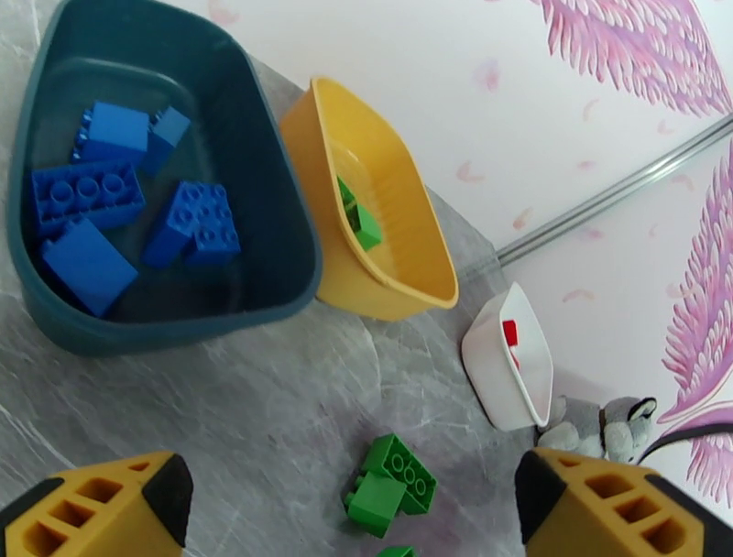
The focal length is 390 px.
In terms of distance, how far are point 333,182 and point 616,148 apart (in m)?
0.68

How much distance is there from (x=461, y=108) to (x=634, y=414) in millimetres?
549

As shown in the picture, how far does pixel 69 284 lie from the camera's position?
12.2 centimetres

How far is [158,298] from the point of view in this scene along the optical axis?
189mm

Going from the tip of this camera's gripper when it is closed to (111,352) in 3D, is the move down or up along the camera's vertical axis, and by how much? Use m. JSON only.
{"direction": "up", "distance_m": 0.021}

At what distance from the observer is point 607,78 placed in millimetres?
456

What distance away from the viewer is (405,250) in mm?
398

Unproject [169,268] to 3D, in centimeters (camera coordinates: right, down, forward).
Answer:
(-10.6, -1.0, 20.1)

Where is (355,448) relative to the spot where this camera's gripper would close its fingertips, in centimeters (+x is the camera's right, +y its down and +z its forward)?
(-0.3, 6.5, 16.5)

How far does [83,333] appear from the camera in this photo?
99mm

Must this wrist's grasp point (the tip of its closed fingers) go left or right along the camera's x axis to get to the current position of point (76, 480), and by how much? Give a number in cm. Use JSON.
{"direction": "left", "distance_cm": 6.8}

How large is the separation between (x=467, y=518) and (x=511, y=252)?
67.3cm

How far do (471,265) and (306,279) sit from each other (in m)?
0.50

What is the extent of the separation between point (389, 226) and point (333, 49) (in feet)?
0.77

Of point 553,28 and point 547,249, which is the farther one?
point 547,249

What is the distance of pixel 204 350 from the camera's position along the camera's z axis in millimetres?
201

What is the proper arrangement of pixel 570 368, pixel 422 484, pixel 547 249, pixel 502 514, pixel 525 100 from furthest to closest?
pixel 547 249 > pixel 570 368 > pixel 525 100 > pixel 502 514 > pixel 422 484

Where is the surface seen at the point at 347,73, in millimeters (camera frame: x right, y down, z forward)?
(-10, -275, 442)

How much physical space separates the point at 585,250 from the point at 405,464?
2.375 ft

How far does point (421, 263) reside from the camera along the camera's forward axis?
0.38 m

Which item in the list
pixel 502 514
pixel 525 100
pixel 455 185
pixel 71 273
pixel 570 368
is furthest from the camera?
pixel 570 368

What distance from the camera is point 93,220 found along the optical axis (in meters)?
0.15

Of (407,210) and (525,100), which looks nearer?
(407,210)

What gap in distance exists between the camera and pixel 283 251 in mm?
219

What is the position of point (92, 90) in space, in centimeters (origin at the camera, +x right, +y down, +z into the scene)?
(-18.5, -13.8, 19.1)

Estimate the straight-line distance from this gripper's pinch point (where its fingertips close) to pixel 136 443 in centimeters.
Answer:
12.2

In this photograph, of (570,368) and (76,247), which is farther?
(570,368)
